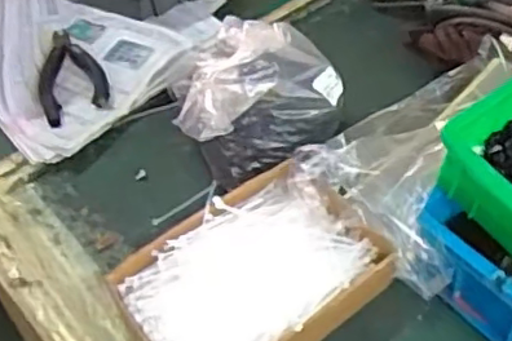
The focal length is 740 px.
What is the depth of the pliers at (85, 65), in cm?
85.9
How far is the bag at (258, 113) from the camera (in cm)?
70.0
